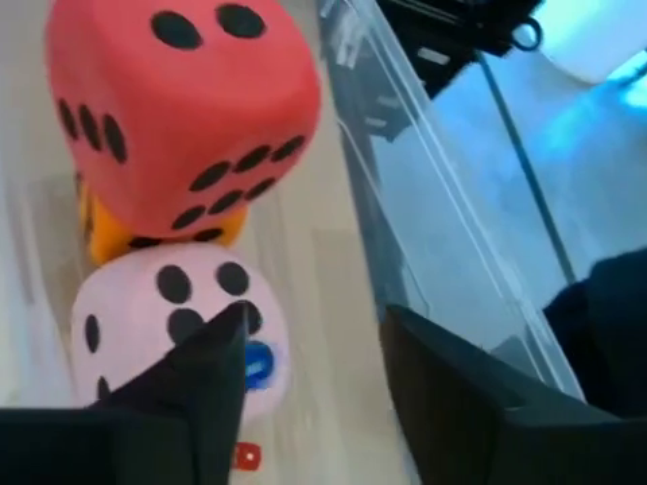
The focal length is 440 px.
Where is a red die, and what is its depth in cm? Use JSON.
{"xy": [183, 74], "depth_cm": 13.4}
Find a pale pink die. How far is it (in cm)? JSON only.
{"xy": [148, 298], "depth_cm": 17.6}
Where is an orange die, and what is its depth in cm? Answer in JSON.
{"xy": [112, 241], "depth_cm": 20.9}
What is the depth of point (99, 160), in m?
0.162
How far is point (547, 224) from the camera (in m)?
1.856
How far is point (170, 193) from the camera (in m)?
0.149
